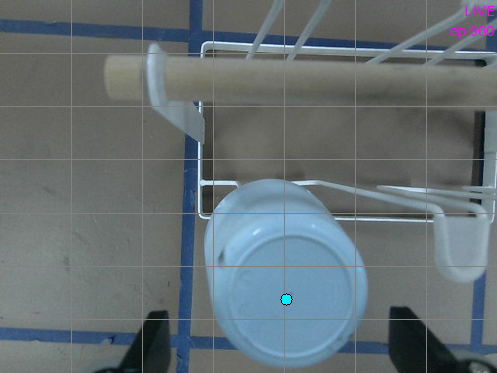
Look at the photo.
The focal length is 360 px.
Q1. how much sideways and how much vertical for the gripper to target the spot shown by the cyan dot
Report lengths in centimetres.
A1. 0.1 cm right, 2.2 cm up

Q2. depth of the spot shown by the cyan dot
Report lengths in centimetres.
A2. 12.6 cm

